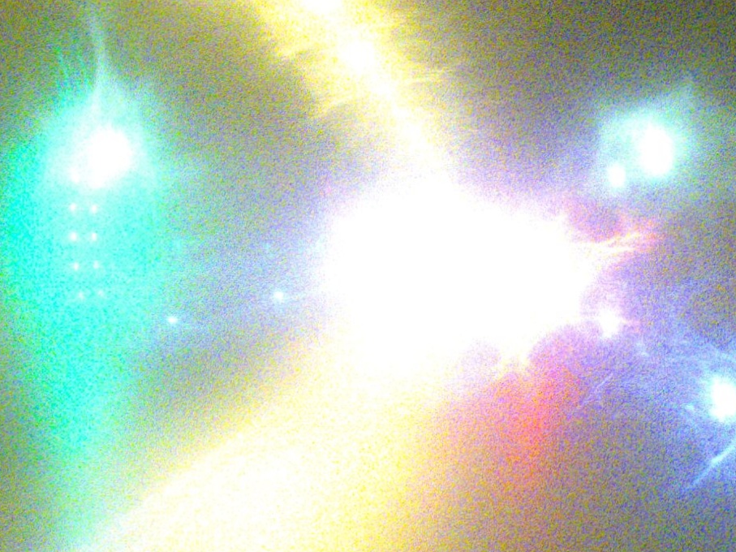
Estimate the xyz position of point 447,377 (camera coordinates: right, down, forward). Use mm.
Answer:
(1043, 1315, 36502)

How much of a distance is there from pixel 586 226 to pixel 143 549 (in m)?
23.2

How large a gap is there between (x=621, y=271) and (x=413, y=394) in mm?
3176

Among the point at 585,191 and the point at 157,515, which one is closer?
the point at 157,515

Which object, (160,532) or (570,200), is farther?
(570,200)

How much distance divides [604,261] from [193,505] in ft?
68.9

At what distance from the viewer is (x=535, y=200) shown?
36.3 meters

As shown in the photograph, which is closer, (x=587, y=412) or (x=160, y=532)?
(x=160, y=532)

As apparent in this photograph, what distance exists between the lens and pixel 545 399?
3639 centimetres

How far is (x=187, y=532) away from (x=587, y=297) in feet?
73.4

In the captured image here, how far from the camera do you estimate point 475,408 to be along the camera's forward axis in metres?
36.5

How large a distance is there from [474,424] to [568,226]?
2858mm

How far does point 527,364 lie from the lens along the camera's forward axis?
3642cm

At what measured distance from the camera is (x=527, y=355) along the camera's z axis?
36.4 metres

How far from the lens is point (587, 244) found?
36.5 metres

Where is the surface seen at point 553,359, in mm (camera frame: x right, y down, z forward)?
(2423, 1084, 36374)

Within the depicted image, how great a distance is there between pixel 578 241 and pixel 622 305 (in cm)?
101

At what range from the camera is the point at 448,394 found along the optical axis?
36.4 meters

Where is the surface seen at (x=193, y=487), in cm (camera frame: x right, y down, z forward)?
(-105, 127, 1694)

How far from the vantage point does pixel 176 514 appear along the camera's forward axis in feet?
50.4

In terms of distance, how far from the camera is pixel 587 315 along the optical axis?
3640 centimetres
